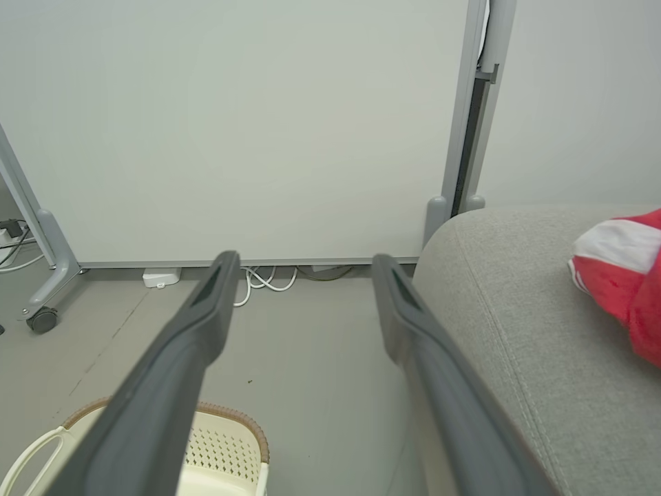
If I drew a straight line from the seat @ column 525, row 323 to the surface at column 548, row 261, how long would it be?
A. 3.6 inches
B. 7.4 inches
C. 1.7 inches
A
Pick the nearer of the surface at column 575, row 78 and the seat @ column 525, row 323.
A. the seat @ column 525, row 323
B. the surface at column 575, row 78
A
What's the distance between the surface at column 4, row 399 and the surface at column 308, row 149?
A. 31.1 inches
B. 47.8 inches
A
